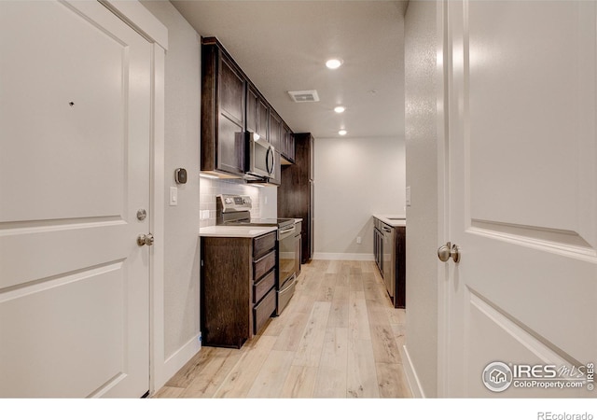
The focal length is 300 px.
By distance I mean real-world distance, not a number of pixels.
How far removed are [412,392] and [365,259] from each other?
4.11m

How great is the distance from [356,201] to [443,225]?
4678 mm

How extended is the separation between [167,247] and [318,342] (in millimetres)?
1351

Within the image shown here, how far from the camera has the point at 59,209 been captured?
116 cm

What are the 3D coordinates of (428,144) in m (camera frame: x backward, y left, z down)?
(-1.38, -0.61, -0.31)

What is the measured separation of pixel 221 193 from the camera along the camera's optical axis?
306 cm

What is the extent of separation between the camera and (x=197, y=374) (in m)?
1.87

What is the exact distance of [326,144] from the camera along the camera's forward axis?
5.86 meters

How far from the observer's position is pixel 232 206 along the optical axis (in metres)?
3.13

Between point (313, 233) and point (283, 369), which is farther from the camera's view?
point (313, 233)

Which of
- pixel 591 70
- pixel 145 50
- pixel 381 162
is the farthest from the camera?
pixel 381 162

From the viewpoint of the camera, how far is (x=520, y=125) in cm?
64

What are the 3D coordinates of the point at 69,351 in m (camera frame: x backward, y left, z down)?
(-1.20, 0.93, 0.57)

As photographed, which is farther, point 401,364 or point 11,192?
point 401,364

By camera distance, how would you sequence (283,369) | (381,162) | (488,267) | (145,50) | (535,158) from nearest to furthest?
(535,158)
(488,267)
(145,50)
(283,369)
(381,162)

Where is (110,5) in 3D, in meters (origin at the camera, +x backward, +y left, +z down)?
(-1.36, 0.86, -0.94)

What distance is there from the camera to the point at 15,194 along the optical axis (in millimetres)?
1009

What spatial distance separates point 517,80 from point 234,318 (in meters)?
2.15

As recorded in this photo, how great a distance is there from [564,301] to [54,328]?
5.13 ft

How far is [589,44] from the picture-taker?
0.47 meters

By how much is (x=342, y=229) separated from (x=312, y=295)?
2.44 m

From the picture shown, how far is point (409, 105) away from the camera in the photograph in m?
1.86

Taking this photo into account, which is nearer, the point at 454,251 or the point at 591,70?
the point at 591,70
